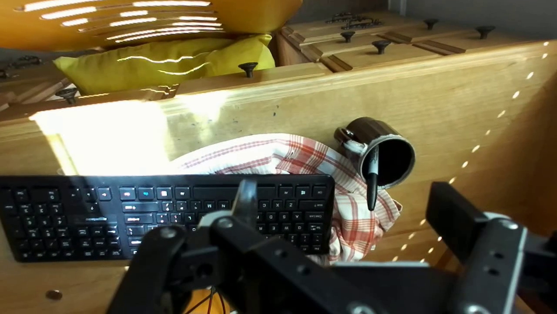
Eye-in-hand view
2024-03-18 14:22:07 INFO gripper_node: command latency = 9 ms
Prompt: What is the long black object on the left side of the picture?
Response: a computer keyboard

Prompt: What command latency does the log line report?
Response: The log line reports a command latency of 9 ms.

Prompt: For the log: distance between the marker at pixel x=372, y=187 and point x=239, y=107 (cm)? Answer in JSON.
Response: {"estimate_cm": 19.9}

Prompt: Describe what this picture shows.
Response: A robot gripper reaches over a wooden surface holding a black keyboard, a red and white plaid cloth and a shiny dark mug, with a yellow cushion or bag behind them.

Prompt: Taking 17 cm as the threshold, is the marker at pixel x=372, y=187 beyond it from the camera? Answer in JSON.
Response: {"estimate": true}

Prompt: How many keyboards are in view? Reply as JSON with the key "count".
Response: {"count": 1}

